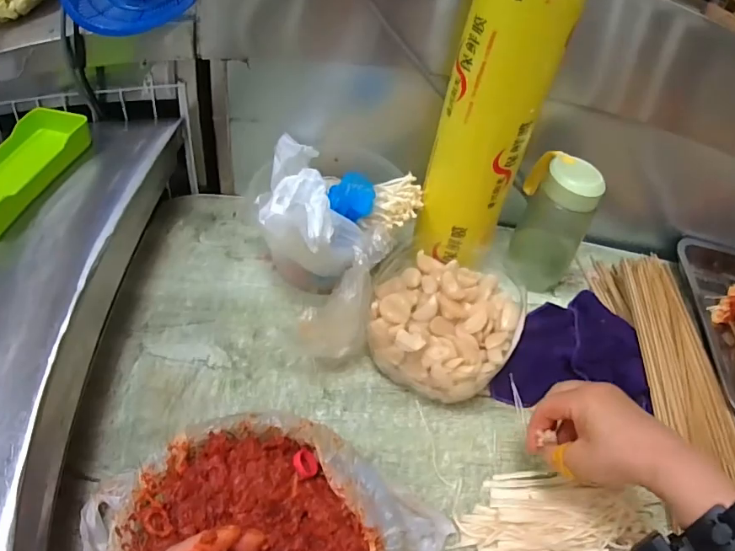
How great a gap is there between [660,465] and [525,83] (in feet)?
1.038

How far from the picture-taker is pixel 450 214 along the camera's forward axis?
1.697 feet

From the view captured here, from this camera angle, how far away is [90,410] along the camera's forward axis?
1.445 feet

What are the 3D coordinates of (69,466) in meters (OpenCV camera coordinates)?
(-0.291, 0.156, 0.408)

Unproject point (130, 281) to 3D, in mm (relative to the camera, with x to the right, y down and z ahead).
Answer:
(-271, -4, 547)

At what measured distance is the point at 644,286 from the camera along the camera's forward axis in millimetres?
567

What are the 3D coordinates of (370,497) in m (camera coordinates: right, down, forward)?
(-0.002, 0.159, 0.353)

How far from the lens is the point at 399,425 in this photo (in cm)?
46.1

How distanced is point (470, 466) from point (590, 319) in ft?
0.739

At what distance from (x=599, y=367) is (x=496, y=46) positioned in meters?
0.338

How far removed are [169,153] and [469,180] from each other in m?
0.338

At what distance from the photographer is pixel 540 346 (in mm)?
525

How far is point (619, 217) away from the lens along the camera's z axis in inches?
27.33

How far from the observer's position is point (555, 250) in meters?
0.579

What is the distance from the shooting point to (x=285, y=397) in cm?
47.1

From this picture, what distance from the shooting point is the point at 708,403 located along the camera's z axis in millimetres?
472

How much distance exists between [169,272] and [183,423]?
184 millimetres
